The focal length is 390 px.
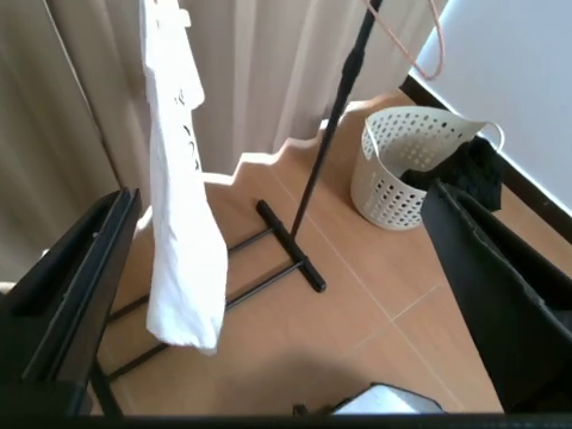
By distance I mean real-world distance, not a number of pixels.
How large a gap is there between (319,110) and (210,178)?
49.7 cm

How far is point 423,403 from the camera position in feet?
3.13

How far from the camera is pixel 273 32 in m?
1.04

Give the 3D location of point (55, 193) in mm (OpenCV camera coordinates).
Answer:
(-639, -58, 1011)

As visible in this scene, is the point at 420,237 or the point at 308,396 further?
the point at 420,237

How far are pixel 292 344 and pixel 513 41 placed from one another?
128.0 centimetres

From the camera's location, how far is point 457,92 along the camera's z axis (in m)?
1.66

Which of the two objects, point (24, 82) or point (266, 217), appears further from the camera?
point (266, 217)

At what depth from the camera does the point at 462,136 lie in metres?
1.41

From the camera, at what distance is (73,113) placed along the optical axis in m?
0.85

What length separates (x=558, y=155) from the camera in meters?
1.48

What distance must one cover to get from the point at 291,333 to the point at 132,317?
20.28 inches

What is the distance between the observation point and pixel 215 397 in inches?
43.66

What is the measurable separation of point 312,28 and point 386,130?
1.673 ft

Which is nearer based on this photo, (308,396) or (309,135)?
(308,396)

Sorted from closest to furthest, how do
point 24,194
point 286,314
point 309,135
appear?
1. point 24,194
2. point 286,314
3. point 309,135

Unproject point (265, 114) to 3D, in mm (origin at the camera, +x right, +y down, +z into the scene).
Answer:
(-76, -342, 1328)

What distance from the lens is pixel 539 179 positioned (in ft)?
5.18

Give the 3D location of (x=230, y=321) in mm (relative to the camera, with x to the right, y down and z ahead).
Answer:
(-182, 345, 1236)

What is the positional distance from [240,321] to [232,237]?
1.001 feet

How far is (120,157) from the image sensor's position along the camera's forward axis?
1048mm

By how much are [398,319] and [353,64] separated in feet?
2.93

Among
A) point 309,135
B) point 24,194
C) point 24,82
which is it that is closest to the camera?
point 24,82
